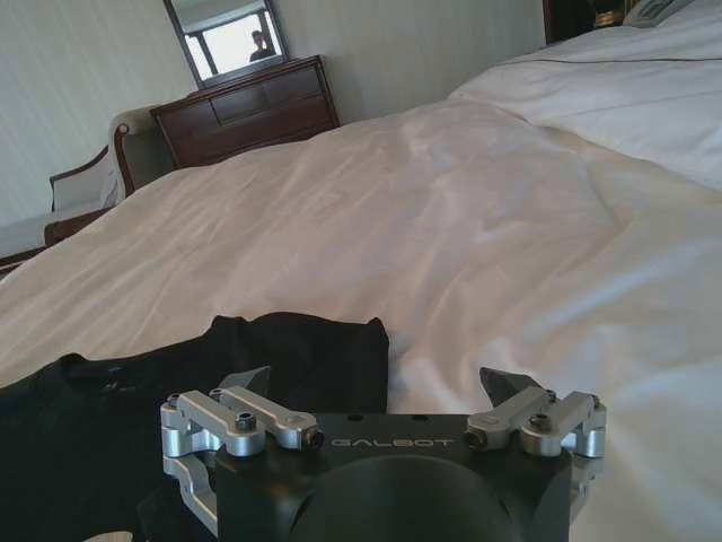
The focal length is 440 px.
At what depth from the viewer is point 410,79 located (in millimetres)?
3229

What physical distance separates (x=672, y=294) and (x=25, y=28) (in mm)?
4073

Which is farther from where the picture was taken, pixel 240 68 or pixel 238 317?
pixel 240 68

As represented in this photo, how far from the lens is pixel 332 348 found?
1.213ft

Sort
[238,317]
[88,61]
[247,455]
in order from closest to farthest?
[247,455] < [238,317] < [88,61]

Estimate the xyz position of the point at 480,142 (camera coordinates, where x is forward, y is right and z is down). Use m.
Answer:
(0.756, 0.213, -0.227)

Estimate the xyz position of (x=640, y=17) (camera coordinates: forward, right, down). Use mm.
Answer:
(1679, 1089, -988)

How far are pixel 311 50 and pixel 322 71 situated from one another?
0.492 m

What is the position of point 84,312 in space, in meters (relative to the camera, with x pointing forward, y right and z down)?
(0.599, -0.370, 0.050)

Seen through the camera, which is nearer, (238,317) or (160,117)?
(238,317)

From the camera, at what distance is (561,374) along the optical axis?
0.278 metres

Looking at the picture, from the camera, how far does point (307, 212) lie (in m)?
0.712

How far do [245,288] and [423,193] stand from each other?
293 millimetres

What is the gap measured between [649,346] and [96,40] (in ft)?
12.568

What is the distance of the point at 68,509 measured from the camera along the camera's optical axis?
11.66 inches

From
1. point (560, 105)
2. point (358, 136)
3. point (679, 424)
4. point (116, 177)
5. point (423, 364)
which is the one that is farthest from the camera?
point (116, 177)

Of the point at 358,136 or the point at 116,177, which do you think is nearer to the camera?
the point at 358,136

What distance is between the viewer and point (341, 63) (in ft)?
10.415

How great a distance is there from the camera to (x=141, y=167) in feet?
9.478

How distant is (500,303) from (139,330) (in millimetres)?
392

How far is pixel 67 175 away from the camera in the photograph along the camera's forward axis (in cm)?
338.2

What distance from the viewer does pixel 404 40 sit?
10.205 ft

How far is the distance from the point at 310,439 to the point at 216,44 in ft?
11.581
